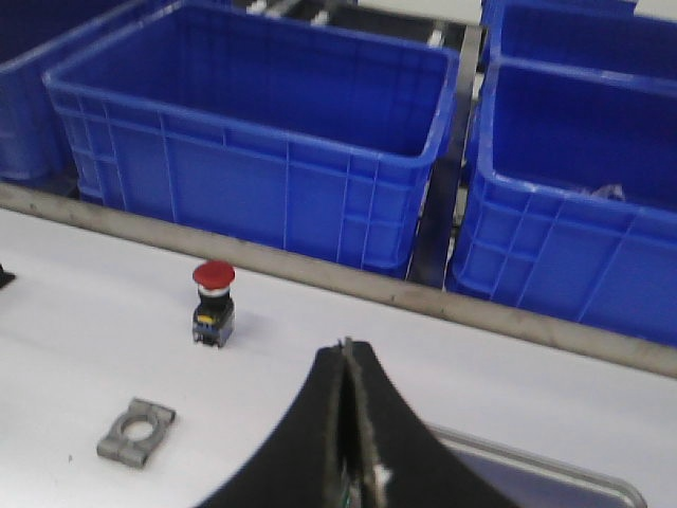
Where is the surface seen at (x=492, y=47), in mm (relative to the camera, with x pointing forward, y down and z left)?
(778, -289, -233)

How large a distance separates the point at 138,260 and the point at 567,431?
1.596ft

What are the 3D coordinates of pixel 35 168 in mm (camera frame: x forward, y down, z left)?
(660, -92, 377)

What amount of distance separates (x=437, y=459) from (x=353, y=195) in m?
0.477

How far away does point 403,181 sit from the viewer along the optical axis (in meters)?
0.515

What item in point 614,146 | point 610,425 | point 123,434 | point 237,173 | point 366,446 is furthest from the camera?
point 614,146

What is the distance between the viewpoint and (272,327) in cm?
54.5

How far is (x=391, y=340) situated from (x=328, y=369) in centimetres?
46.2

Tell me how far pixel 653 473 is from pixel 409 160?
343mm

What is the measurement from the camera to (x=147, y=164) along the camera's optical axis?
590mm

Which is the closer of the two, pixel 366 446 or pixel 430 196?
pixel 366 446

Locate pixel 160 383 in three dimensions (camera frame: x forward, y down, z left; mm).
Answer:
(463, 125, 155)

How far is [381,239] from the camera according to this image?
1.871ft

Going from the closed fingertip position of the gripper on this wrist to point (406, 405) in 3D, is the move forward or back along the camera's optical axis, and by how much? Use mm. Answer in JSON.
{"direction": "back", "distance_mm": 30}

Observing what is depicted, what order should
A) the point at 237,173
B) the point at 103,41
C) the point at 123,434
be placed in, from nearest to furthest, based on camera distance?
1. the point at 123,434
2. the point at 237,173
3. the point at 103,41

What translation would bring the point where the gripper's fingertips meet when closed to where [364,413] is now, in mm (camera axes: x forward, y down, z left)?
(-32, -4, -2)

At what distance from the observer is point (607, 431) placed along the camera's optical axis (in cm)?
47.8

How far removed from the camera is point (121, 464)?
393mm

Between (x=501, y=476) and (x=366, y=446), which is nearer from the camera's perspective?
(x=366, y=446)

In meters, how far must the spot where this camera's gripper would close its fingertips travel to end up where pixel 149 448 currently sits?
0.337

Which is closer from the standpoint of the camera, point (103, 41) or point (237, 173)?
point (237, 173)

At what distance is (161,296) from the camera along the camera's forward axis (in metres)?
0.565

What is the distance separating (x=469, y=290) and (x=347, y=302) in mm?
137

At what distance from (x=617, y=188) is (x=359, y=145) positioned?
1.275 feet

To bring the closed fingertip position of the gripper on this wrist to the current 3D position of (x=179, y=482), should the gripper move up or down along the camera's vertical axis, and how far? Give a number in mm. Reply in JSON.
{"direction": "down", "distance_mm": 145}

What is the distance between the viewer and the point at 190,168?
0.577 meters

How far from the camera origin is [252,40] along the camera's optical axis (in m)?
0.792
